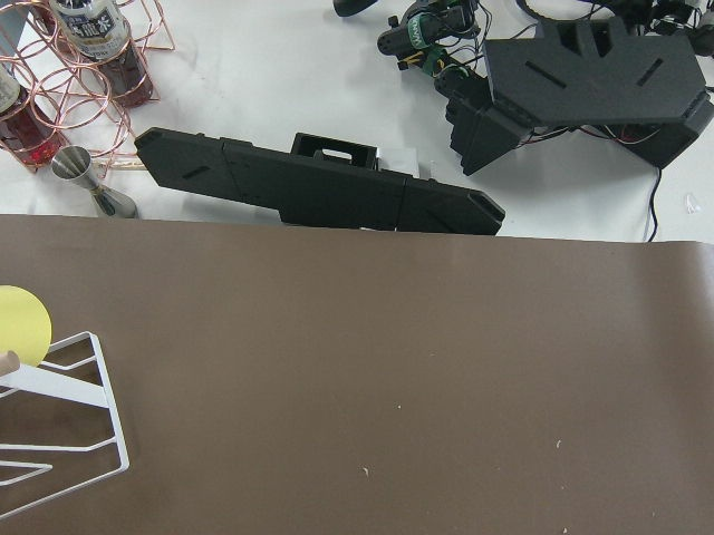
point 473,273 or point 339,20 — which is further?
point 339,20

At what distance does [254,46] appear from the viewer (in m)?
0.738

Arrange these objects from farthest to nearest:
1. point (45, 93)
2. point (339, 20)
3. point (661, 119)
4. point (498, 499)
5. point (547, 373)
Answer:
point (339, 20), point (45, 93), point (661, 119), point (547, 373), point (498, 499)

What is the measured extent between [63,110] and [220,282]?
37.5 cm

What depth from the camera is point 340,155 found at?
0.626 m

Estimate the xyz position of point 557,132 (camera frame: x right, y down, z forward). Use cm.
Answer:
(26.7, -18.5, 69.3)

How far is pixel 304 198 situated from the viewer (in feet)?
1.869

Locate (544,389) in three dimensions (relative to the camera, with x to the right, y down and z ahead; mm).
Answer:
(175, 112, 486)

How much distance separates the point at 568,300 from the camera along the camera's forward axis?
1.691 ft

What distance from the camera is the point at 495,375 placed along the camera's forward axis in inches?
19.29

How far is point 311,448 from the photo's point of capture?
0.464 metres

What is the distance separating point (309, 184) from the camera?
1.756ft

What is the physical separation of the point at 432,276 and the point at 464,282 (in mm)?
33

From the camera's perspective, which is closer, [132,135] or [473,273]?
[473,273]

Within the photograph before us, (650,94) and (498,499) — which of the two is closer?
(498,499)

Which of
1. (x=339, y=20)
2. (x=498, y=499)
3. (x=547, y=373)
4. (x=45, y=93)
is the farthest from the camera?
(x=339, y=20)

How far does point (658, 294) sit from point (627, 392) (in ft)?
0.353

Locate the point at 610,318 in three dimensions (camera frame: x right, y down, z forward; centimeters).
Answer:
(24.9, 4.7, 51.0)

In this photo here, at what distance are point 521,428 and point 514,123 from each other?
12.57 inches

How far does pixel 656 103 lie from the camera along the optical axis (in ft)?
1.862

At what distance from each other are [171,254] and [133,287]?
1.88 inches

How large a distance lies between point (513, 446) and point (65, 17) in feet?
2.061

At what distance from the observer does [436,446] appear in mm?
467
